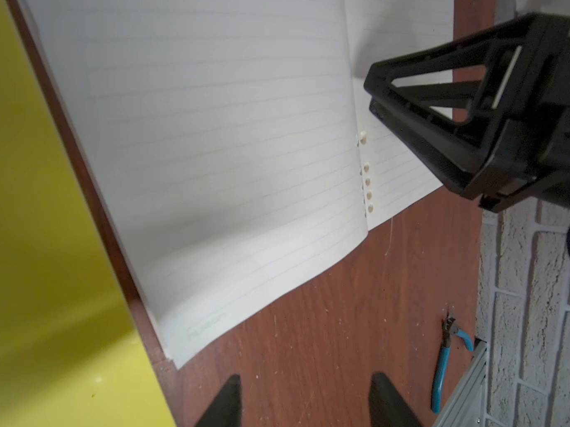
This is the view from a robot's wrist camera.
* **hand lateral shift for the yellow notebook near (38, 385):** Left by 9.2 cm.
